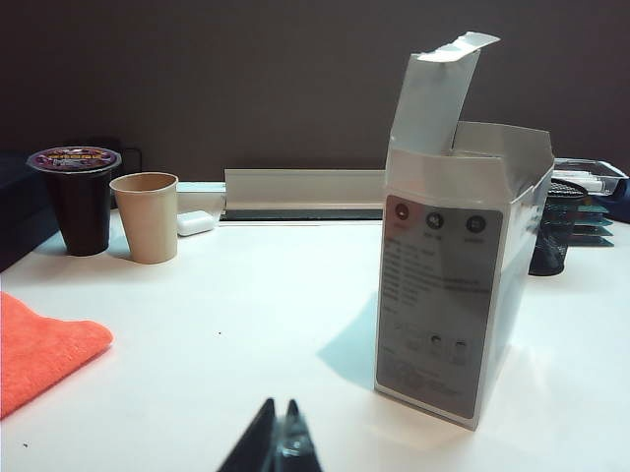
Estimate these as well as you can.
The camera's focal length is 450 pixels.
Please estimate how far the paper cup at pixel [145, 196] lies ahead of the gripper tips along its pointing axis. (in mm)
Roughly 382 mm
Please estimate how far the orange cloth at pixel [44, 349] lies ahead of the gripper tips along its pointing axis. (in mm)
Roughly 208 mm
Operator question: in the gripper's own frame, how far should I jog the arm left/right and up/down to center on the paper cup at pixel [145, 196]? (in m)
Left: 0.189 m, then down: 0.118 m
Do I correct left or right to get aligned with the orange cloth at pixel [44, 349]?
Left
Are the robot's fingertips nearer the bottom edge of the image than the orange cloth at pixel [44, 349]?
Yes
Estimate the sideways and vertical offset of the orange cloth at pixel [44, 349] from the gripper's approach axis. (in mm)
Left: 219 mm, then down: 178 mm
